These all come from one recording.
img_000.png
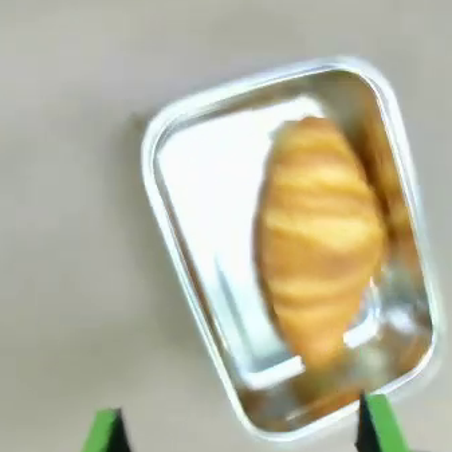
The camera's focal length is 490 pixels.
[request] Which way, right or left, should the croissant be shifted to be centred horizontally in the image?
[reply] Left.
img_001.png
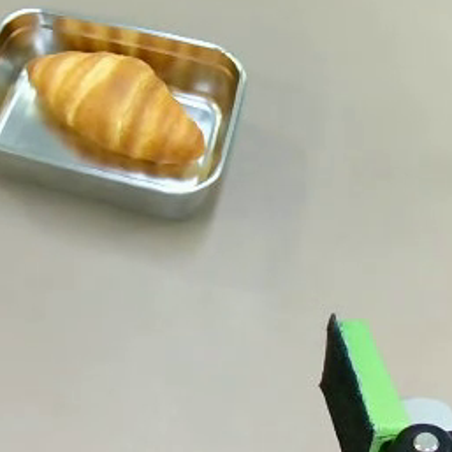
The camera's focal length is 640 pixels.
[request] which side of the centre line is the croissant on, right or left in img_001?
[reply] Left.
